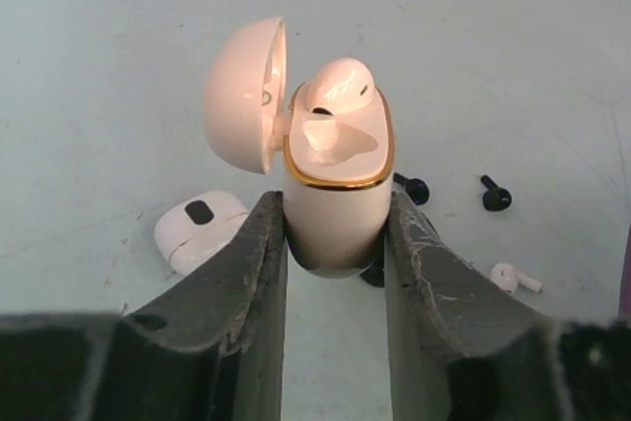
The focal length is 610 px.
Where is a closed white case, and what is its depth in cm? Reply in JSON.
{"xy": [199, 227], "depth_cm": 33.9}
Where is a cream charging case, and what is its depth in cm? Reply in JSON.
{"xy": [336, 203], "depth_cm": 11.5}
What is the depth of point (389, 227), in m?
0.124
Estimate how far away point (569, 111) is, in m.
0.479
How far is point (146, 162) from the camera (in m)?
0.399
